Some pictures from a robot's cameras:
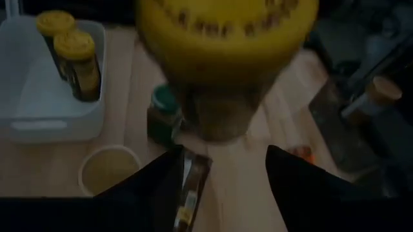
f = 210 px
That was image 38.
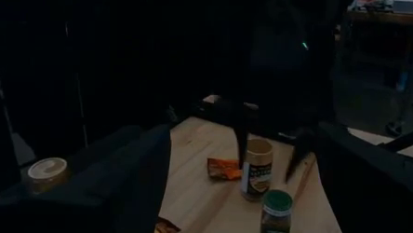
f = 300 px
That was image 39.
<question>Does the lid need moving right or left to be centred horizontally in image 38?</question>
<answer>right</answer>
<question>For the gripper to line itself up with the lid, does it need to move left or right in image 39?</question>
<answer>right</answer>
